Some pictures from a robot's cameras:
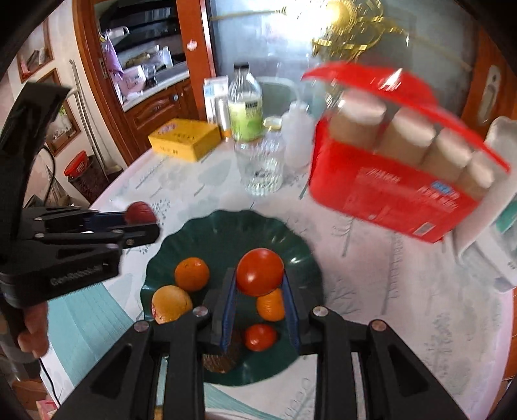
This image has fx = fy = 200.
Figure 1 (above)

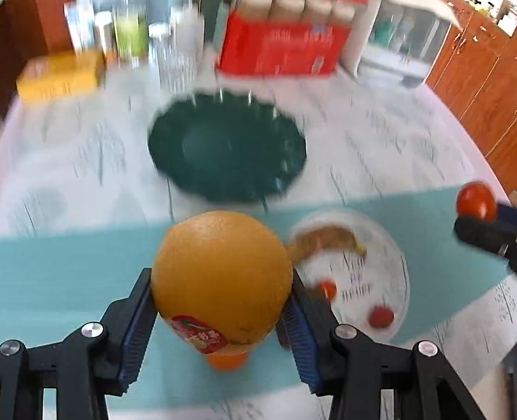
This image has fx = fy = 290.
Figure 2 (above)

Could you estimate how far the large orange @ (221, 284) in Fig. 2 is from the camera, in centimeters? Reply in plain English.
8.5 cm, roughly.

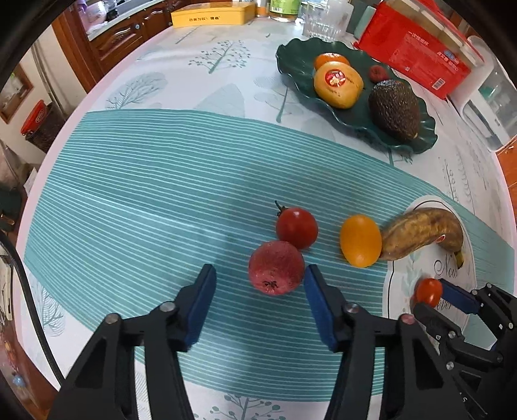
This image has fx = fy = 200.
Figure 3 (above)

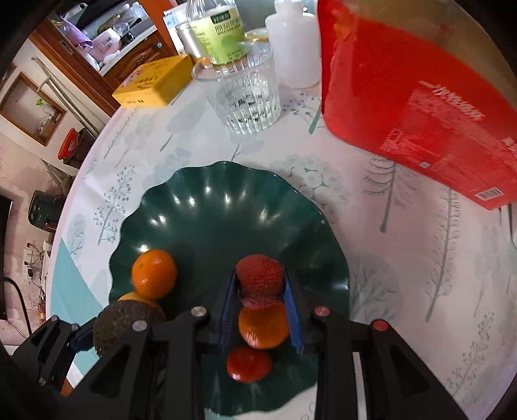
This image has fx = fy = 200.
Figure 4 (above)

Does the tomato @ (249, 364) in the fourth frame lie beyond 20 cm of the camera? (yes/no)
No

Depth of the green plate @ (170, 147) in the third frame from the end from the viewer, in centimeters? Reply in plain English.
It's roughly 41.0 cm from the lens.

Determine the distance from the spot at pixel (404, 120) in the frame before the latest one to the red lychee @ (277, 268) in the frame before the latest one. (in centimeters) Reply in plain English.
Approximately 19.0 cm.

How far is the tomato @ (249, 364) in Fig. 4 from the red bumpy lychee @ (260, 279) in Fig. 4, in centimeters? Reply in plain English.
That's roughly 8.0 cm.

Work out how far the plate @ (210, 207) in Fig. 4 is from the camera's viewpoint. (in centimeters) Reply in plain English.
Depth: 18.2 cm.

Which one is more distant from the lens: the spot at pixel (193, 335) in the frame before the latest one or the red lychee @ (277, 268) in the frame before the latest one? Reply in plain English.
The farther one is the red lychee @ (277, 268) in the frame before the latest one.

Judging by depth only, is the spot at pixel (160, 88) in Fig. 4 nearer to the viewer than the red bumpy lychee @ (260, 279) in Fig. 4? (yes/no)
No

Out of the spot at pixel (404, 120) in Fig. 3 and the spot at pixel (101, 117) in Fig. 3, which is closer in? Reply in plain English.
The spot at pixel (404, 120) in Fig. 3, I think.

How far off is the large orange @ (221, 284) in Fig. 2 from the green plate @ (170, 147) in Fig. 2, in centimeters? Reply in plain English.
~36.6 cm

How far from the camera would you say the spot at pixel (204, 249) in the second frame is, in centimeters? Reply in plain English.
About 8.8 cm.

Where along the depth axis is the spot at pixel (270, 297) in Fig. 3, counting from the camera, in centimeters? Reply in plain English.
I'd estimate 12.8 cm.

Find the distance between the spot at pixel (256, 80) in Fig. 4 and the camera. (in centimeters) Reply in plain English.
14.8 cm from the camera.

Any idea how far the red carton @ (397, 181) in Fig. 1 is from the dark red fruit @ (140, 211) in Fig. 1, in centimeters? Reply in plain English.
approx 28.6 cm

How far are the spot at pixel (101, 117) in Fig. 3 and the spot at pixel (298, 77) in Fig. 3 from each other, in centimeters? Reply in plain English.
The distance is about 24.9 cm.

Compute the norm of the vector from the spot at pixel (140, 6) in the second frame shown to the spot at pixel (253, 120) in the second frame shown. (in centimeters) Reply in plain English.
About 34.9 cm.

